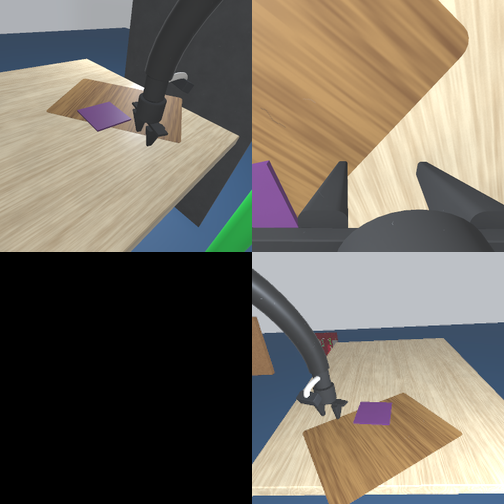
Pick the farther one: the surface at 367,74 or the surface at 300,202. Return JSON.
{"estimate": "surface at 300,202"}
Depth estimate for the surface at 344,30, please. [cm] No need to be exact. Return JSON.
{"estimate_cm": 10}
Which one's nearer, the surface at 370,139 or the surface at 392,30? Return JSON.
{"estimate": "surface at 392,30"}
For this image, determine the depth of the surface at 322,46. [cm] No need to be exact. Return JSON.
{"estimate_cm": 10}
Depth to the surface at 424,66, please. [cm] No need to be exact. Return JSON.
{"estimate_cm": 12}
